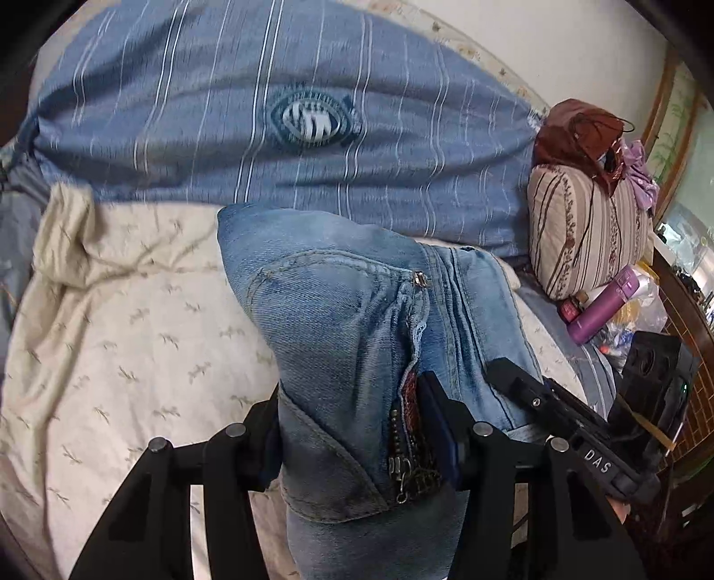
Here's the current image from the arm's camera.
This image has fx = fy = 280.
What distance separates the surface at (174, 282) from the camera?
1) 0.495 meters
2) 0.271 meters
2)
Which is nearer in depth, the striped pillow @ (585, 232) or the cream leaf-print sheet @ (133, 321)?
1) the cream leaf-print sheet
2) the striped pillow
1)
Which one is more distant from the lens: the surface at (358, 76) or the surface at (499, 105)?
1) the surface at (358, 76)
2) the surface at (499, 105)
2)
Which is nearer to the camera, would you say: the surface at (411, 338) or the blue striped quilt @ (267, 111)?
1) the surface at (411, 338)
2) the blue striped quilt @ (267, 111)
1)
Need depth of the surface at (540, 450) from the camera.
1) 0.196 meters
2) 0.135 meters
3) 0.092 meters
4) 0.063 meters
4)
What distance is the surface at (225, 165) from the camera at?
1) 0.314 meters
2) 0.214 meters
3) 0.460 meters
1)
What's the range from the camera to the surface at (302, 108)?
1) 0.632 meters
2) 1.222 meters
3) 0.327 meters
3)
